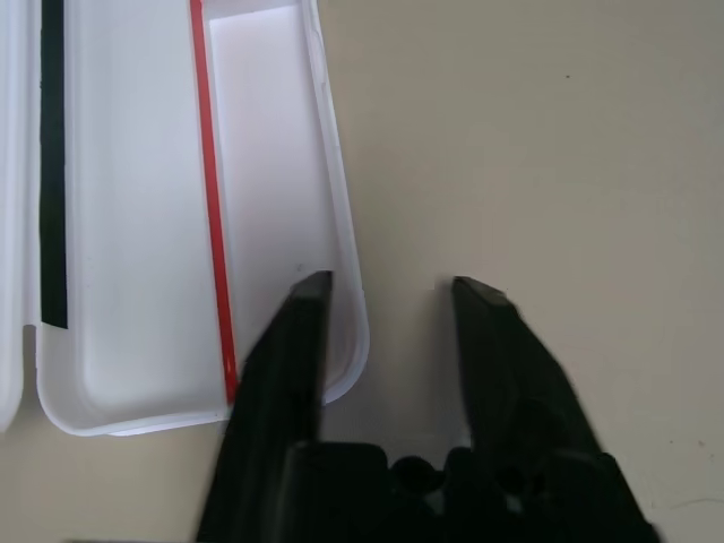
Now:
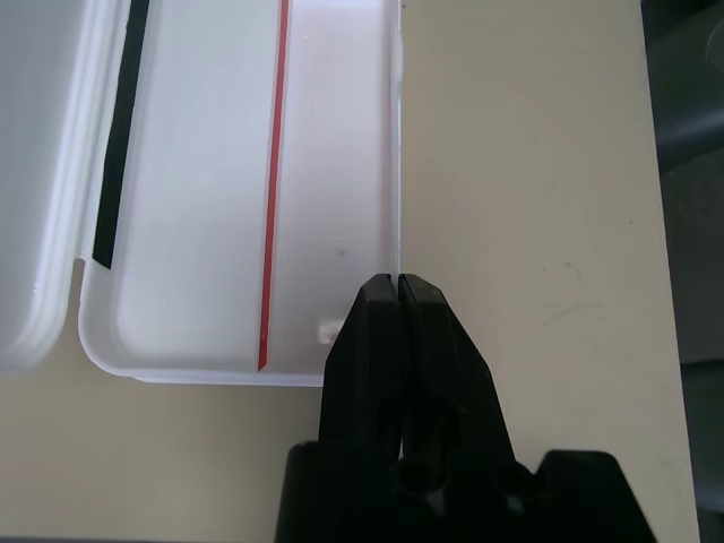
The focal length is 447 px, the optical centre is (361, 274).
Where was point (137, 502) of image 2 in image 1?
out of view
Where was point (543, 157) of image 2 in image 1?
[683, 315]
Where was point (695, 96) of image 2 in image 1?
out of view
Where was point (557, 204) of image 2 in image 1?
[688, 376]
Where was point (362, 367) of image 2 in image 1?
on the gripper
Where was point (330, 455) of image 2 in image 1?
on the gripper
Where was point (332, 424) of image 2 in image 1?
on the gripper
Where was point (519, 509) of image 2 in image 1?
on the gripper
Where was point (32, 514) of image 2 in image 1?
out of view
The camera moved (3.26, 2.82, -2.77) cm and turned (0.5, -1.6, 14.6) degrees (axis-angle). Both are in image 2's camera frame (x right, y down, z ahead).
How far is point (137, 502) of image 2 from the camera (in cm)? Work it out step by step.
Same point in image 1: out of view, so can't triangulate
Estimated depth: about 14.1 cm
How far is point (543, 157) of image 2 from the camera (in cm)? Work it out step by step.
Same point in image 1: (683, 315)
Lens distortion: small
Without the rotation = (683, 315) rotated by (-0.5, 1.6, -14.6) degrees = (703, 234)
Disparity in x = 703 - 543 = 160 px
Pixels from centre = 703 - 361 = 342 px
Depth = (focal length * move right - pixels from centre * move ahead) / disparity = (447 * 3.26 - 342 * (-2.77)) / 160 = (1457.22 - (-947.34)) / 160 = 2404.56 / 160 = 15.0 cm
